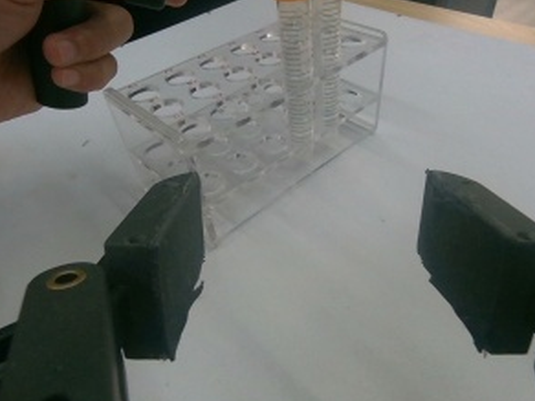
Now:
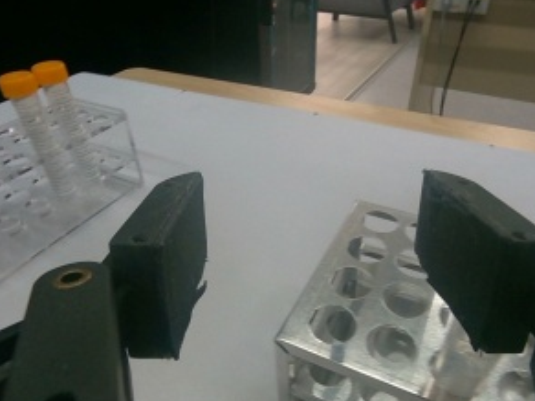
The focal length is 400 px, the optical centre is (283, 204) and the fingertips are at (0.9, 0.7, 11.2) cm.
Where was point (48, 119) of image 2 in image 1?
[307, 36]
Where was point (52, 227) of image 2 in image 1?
[284, 174]
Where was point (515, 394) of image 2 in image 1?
out of view
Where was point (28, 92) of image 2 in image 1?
out of view
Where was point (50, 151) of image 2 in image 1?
[300, 78]
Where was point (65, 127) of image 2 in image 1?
[321, 48]
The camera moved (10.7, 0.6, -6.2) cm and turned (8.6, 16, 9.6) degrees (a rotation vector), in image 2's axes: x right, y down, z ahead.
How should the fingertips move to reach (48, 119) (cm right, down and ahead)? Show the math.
In image 1: (307, 36)
Lens distortion: small
Corrected for the turn = (307, 36) rotated by (-8.6, -16, -9.6) degrees = (173, 107)
Parallax in x = 173 - 48 = 125 px
Pixels from centre = 173 - 283 = -110 px
Depth = (focal length × move right - pixels from centre × move ahead) / parallax = (400 × 10.7 - (-110) × (-6.2)) / 125 = (4280 - 682) / 125 = 3598 / 125 = 28.8 cm
Right of the camera ≈ -17.1 cm
Down from the camera ≈ -6.2 cm
Offset = (right, down, depth) - fingertips = (-17.1, -6.2, 28.8) - (0.9, 0.7, 11.2) = (-18.0, -6.9, 17.6) cm
Would closing now pinch that exact spot? no
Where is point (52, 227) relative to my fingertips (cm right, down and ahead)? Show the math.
In image 1: (284, 174)
Lens distortion: small
Corrected for the turn = (284, 174) rotated by (-8.6, -16, -9.6) degrees = (170, 244)
Parallax in x = 170 - 52 = 118 px
Pixels from centre = 170 - 283 = -113 px
Depth = (focal length × move right - pixels from centre × move ahead) / parallax = (400 × 10.7 - (-113) × (-6.2)) / 118 = (4280 - 700.6) / 118 = 3579.4 / 118 = 30.3 cm
Right of the camera ≈ -17.7 cm
Down from the camera ≈ 1.8 cm
Offset = (right, down, depth) - fingertips = (-17.7, 1.8, 30.3) - (0.9, 0.7, 11.2) = (-18.6, 1.1, 19.1) cm
Would closing now pinch that exact spot? no
